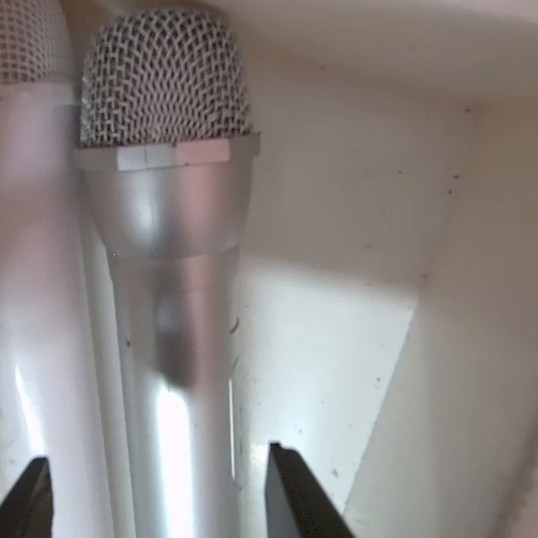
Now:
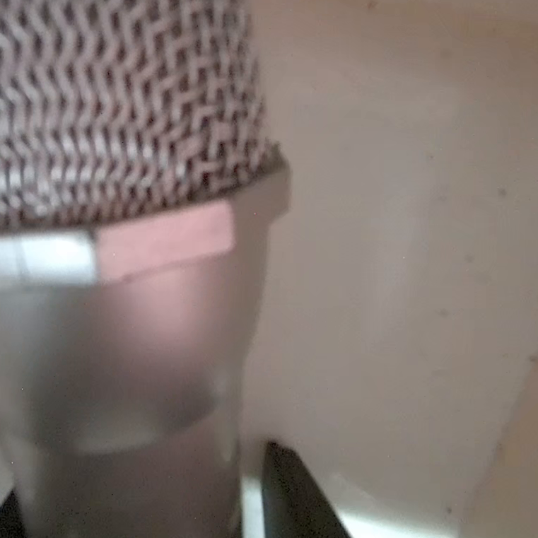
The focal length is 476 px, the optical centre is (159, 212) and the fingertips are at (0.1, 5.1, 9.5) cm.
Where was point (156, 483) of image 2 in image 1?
[193, 283]
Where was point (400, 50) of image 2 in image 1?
[337, 90]
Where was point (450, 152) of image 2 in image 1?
[369, 148]
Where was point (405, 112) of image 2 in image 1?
[342, 125]
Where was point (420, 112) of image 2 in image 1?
[352, 126]
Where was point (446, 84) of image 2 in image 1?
[365, 110]
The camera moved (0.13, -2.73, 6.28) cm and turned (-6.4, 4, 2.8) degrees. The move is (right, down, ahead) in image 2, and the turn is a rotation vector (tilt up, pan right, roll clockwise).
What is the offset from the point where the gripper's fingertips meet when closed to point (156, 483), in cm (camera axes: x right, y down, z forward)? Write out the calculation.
Same point in image 1: (193, 283)
Lens distortion: small
Corrected for the turn = (193, 283) rotated by (6.4, -4, -2.8) degrees = (162, 228)
Disparity in y = 228 − 483 = -255 px
Pixels from centre = 228 − 212 = 16 px
Depth = (focal length × move down − pixels from centre × move ahead) ÷ disparity = (476 × (-2.73) − 16 × 6.28) ÷ (-255) = (-1299.48 − 100.48) ÷ (-255) = -1399.96 ÷ (-255) = 5.5 cm
Right of the camera ≈ 0.0 cm
Down from the camera ≈ 2.9 cm
From the fingertips = (right, down, depth) − fingertips = (0.0, 2.9, 5.5) − (0.1, 5.1, 9.5) = (-0.1, -2.2, -4.0) cm
Would the fingertips close on that exact spot? no
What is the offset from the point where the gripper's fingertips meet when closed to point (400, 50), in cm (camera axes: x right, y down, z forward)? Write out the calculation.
Same point in image 1: (337, 90)
Lens distortion: small
Corrected for the turn = (337, 90) rotated by (6.4, -4, -2.8) degrees = (298, 27)
Disparity in x = 298 − 400 = -102 px
Pixels from centre = 298 − 159 = 139 px
Depth = (focal length × move right − pixels from centre × move ahead) ÷ disparity = (476 × 0.13 − 139 × 6.28) ÷ (-102) = (61.88 − 872.92) ÷ (-102) = -811.04 ÷ (-102) = 8.0 cm
Right of the camera ≈ 4.0 cm
Down from the camera ≈ -2.5 cm
From the fingertips = (right, down, depth) − fingertips = (4.0, -2.5, 8.0) − (0.1, 5.1, 9.5) = (3.9, -7.6, -1.5) cm
Would the fingertips close on that exact spot? no
